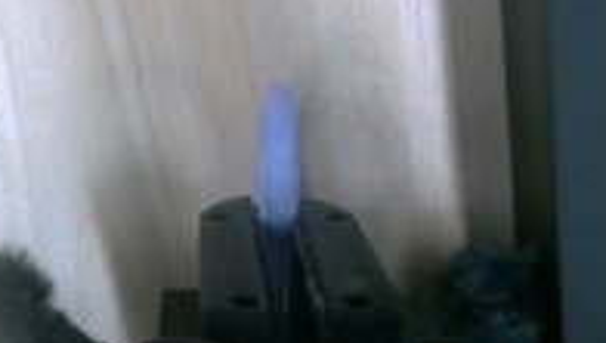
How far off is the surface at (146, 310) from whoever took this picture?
128 mm
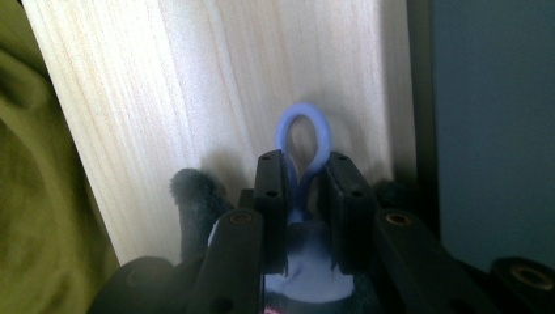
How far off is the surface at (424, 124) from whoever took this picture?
99 mm
